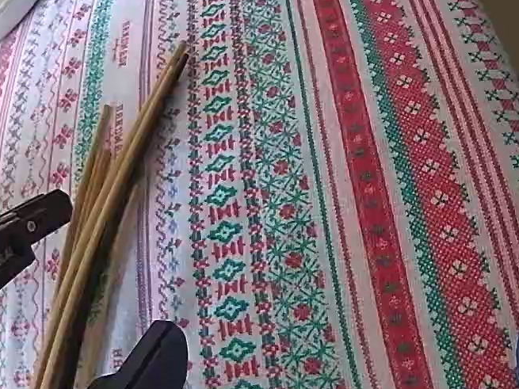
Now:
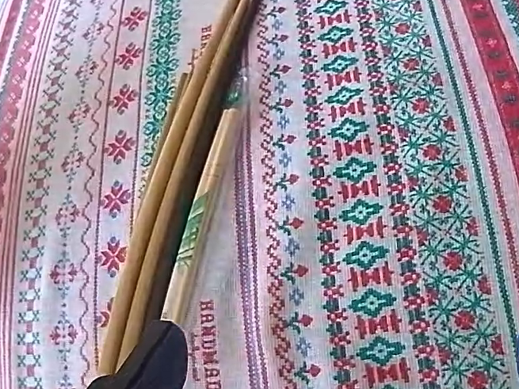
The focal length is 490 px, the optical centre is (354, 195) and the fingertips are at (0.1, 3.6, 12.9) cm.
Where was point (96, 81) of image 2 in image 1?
[40, 160]
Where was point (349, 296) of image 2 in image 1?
[219, 345]
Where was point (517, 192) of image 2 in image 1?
[361, 245]
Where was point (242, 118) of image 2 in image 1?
[142, 190]
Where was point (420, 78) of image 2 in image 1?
[282, 140]
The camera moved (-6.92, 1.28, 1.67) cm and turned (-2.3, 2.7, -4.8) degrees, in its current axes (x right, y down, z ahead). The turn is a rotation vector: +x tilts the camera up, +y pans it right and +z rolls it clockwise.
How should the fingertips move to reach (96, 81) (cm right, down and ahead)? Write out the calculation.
In image 1: (40, 160)
Lens distortion: too large to triangulate
Depth ~ 24.2 cm
Right of the camera ~ -14.5 cm
Down from the camera ~ -6.4 cm
Offset = (right, down, depth) - fingertips = (-14.5, -6.4, 24.2) - (0.1, 3.6, 12.9) = (-14.6, -10.0, 11.3) cm
Between the fingers? no
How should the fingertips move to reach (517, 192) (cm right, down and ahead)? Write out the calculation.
In image 1: (361, 245)
Lens distortion: small
Corrected for the turn = (361, 245) rotated by (2.3, -2.7, 4.8) degrees = (335, 225)
Parallax in x = 335 - 517 = -182 px
Pixels from centre = 335 - 354 = -19 px
Depth = (focal length * move right - pixels from centre * move ahead) / parallax = (490 * (-6.92) - (-19) * 1.67) / (-182) = (-3390.8 - (-31.73)) / (-182) = -3359.07 / (-182) = 18.5 cm
Right of the camera ~ 6.4 cm
Down from the camera ~ -0.1 cm
Offset = (right, down, depth) - fingertips = (6.4, -0.1, 18.5) - (0.1, 3.6, 12.9) = (6.3, -3.7, 5.6) cm
Between the fingers? no
